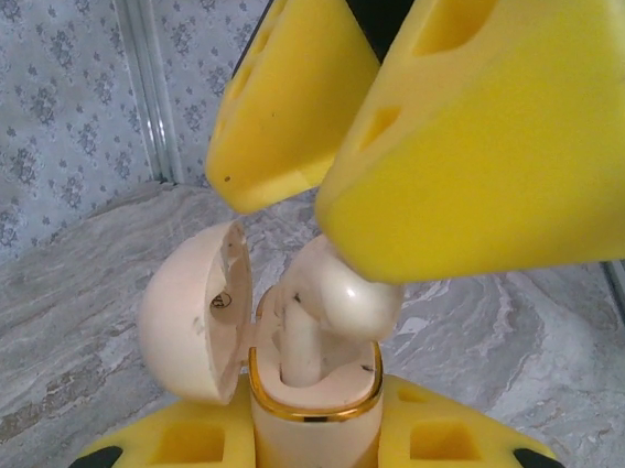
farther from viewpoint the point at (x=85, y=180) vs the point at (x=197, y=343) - the point at (x=85, y=180)
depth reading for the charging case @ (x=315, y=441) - 0.063 meters
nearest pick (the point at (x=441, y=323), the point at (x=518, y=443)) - the point at (x=518, y=443)
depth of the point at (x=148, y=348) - 0.068 meters
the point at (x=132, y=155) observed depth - 0.766 meters
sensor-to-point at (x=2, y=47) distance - 0.528 meters
